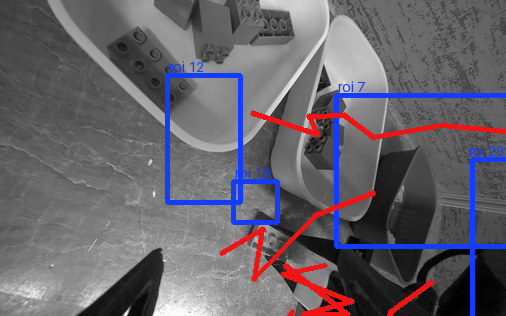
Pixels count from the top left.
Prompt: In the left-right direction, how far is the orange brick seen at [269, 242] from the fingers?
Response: right by 2.7 centimetres

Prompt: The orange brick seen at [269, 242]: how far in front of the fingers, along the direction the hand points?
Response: 10.0 centimetres

